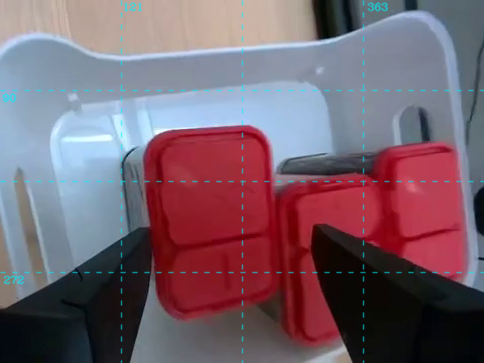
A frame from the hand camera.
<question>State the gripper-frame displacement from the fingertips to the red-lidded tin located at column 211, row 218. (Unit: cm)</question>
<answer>0.6 centimeters to the left, 0.7 centimeters up and 0.2 centimeters forward</answer>
